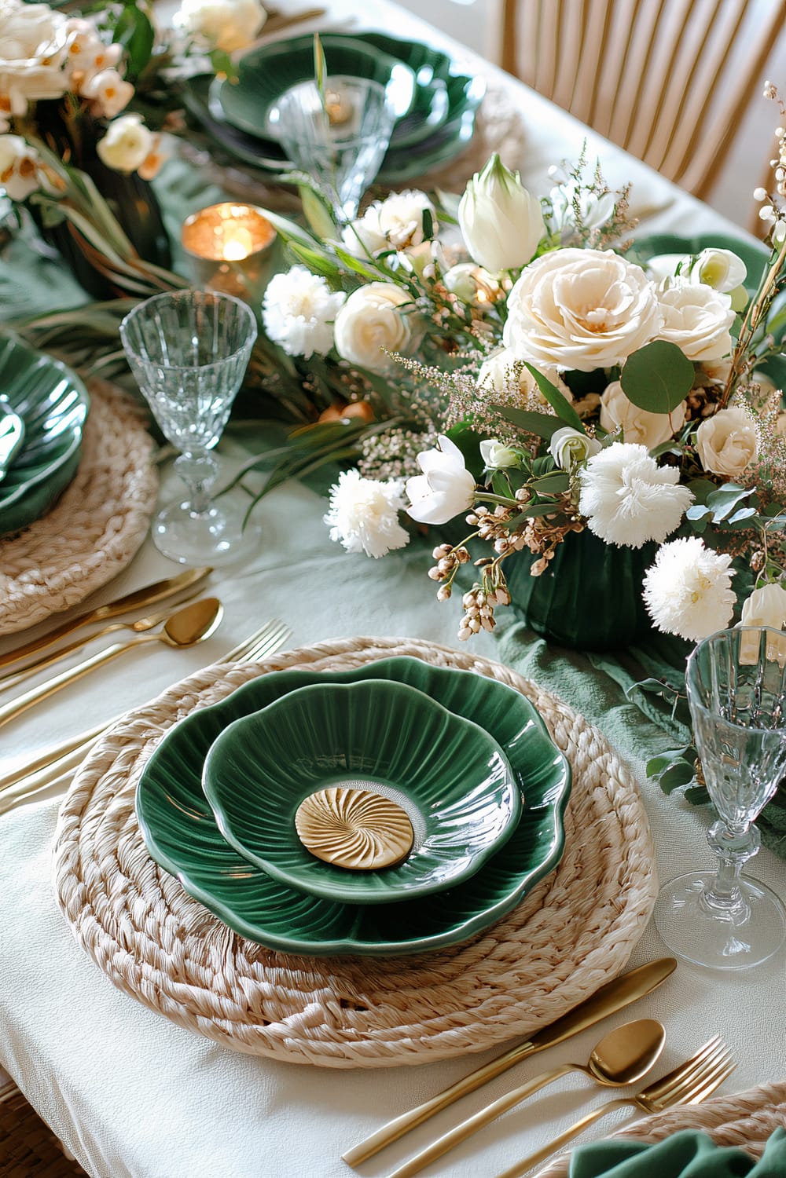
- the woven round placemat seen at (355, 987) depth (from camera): 94.0 centimetres.
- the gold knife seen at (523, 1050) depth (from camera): 92.7 centimetres.
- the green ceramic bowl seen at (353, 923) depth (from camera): 95.6 centimetres.
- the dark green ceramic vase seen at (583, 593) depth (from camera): 112.5 centimetres.
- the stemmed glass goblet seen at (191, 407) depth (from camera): 121.1 centimetres.
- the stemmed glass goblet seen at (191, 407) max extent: 20.4 centimetres.
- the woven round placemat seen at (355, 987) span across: 33.4 centimetres.
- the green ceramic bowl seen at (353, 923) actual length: 24.2 centimetres.
